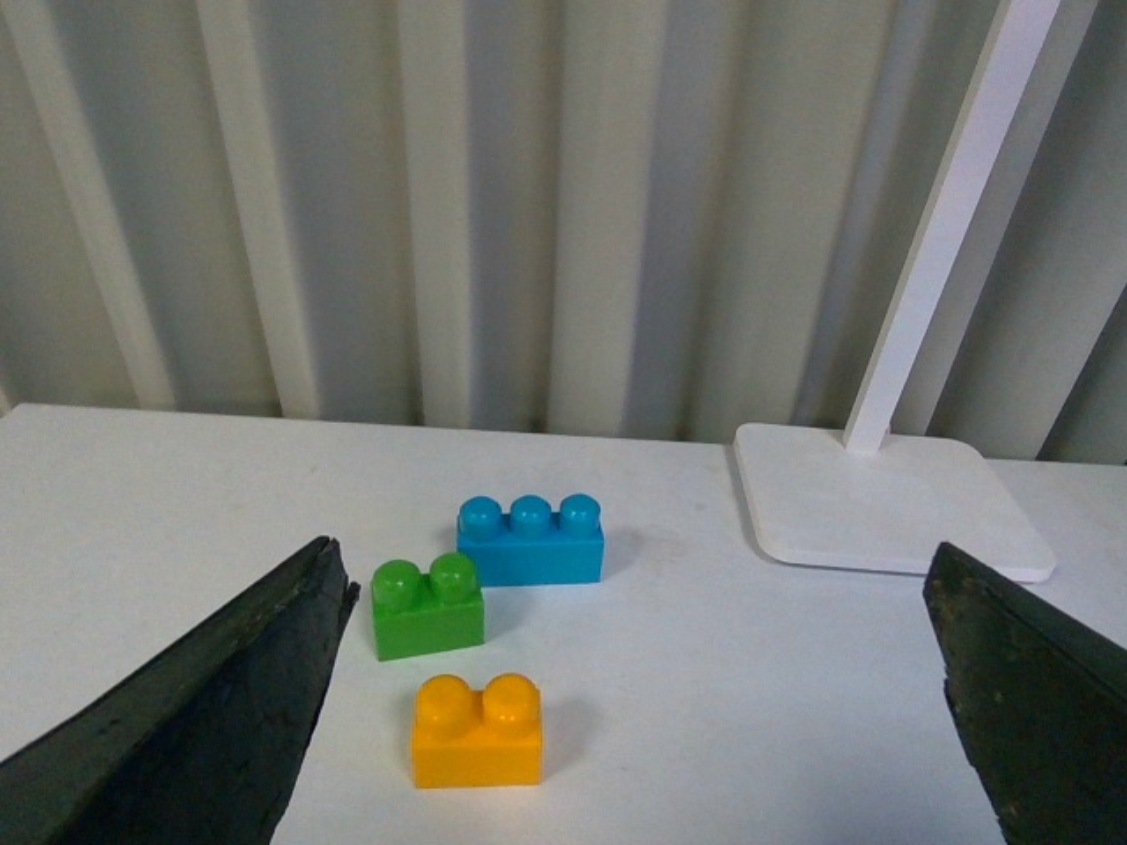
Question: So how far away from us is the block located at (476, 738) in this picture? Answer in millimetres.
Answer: Approx. 342 mm.

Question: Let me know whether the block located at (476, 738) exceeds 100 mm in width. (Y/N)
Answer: N.

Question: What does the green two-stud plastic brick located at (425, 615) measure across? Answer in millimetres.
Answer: Approx. 63 mm.

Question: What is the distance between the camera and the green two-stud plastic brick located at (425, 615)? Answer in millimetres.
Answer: Approx. 409 mm.

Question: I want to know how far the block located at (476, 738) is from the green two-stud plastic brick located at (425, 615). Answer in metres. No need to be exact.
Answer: Approx. 0.09 m.

